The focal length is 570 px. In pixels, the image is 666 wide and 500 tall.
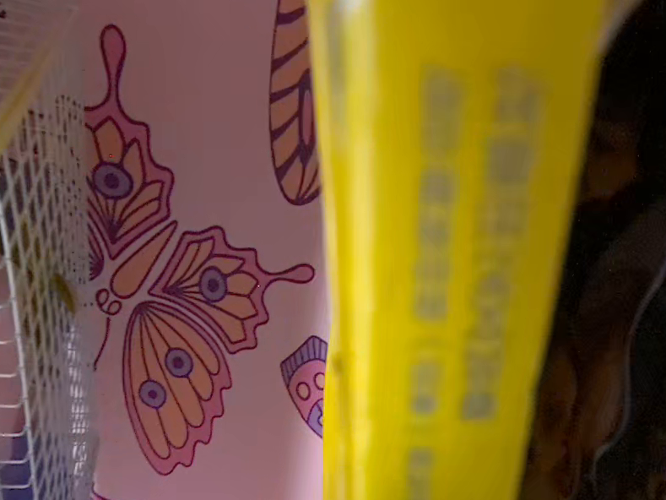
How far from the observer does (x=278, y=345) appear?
0.417m

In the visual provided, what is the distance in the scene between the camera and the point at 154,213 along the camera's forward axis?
1.200 feet

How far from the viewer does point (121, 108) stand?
0.336 meters

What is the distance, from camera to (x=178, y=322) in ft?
1.329

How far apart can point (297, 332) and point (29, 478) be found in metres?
0.213

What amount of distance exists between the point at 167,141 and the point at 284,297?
118 millimetres

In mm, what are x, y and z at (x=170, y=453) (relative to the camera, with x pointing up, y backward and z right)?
(-157, -469, -129)

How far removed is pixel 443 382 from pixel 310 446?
17.73 inches

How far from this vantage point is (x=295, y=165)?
1.155ft

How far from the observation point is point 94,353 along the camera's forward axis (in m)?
0.417

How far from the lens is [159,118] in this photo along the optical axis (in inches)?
13.33

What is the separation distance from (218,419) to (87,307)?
0.125 m

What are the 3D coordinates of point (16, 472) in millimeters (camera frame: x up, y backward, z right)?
(-77, -218, -114)

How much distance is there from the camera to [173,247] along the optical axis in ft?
1.240
